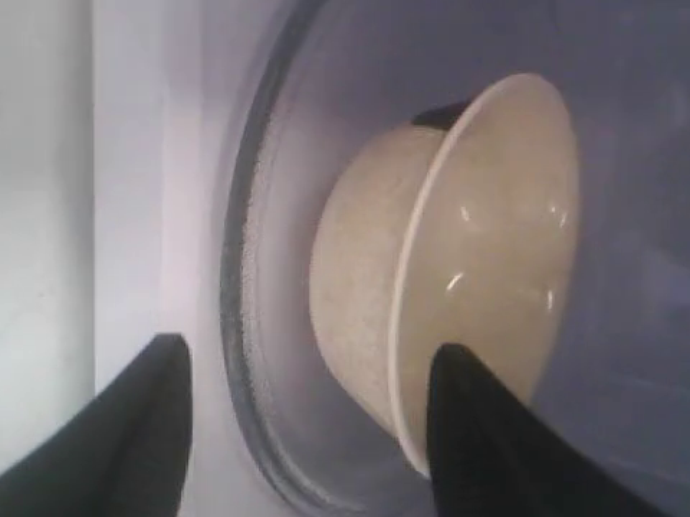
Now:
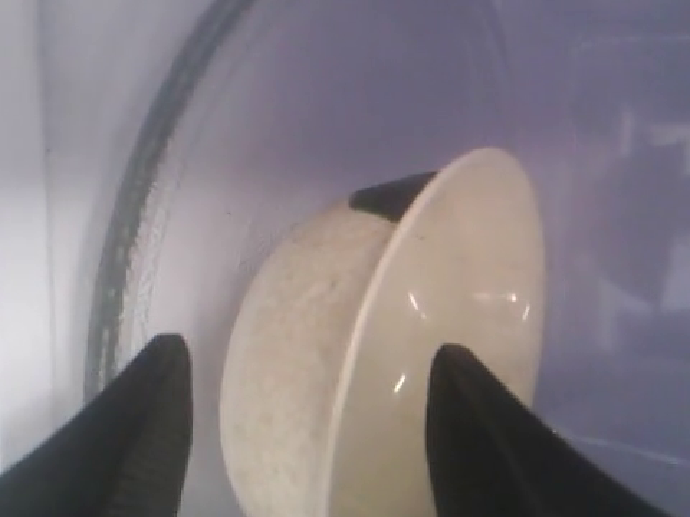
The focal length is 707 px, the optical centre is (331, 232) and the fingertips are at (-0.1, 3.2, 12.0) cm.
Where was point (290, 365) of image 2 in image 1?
[365, 244]
